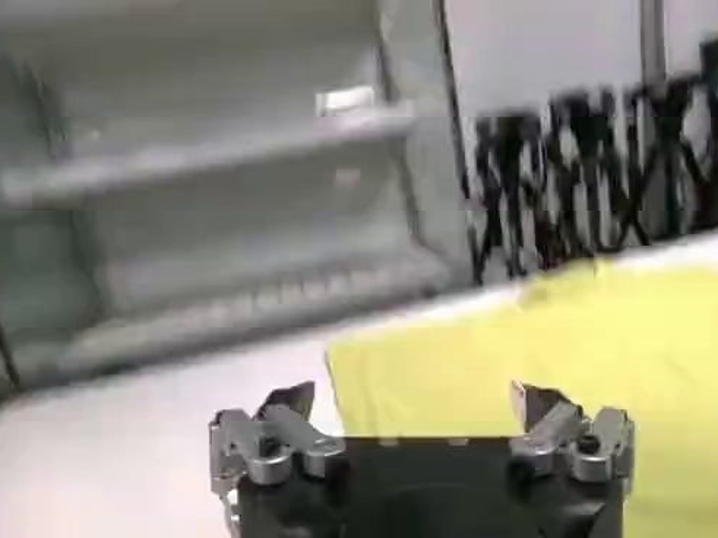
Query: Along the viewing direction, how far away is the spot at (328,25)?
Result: The spot at (328,25) lies at roughly 137.2cm from the camera.
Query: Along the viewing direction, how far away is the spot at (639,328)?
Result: The spot at (639,328) lies at roughly 42.8cm from the camera.
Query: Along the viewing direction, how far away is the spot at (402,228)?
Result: The spot at (402,228) lies at roughly 131.5cm from the camera.
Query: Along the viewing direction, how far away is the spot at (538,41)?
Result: The spot at (538,41) lies at roughly 164.4cm from the camera.
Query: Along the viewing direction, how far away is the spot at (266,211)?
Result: The spot at (266,211) lies at roughly 143.1cm from the camera.
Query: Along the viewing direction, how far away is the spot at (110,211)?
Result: The spot at (110,211) lies at roughly 136.0cm from the camera.
